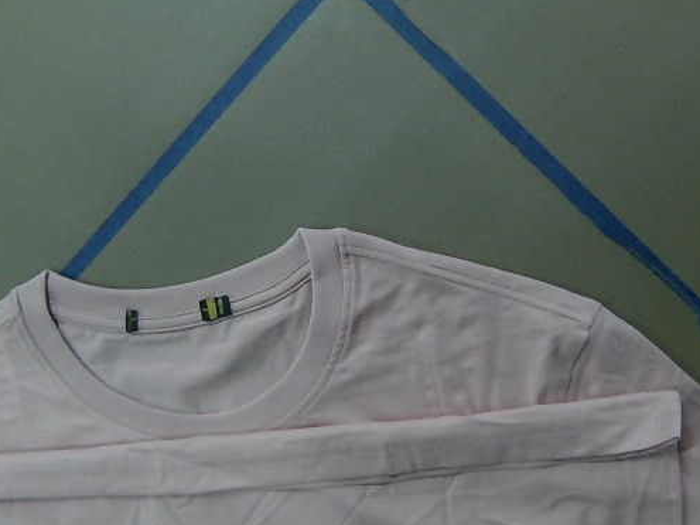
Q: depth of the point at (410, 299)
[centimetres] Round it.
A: ~34 cm.
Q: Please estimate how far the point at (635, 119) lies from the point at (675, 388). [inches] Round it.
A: ~5 in.
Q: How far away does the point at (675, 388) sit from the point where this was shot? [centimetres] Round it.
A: ~31 cm.
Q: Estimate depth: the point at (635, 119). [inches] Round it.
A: ~12 in.
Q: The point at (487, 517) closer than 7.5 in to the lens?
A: Nope.
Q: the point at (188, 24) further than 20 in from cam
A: Nope.
